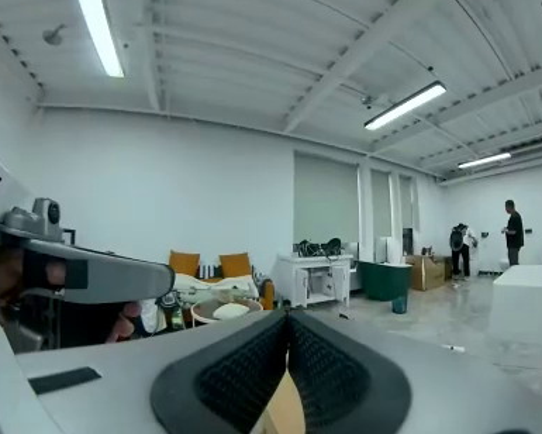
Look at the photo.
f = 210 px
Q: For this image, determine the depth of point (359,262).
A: 324.9 cm
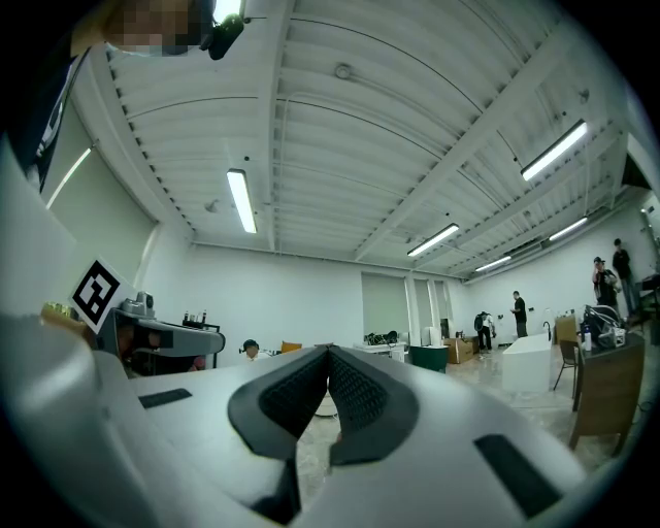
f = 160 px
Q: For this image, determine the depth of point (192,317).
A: 206.0 cm
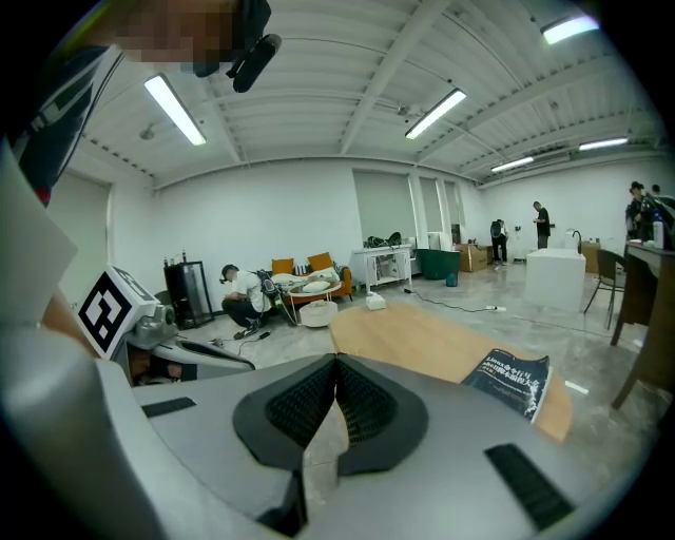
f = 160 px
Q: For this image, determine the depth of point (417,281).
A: 315.3 cm
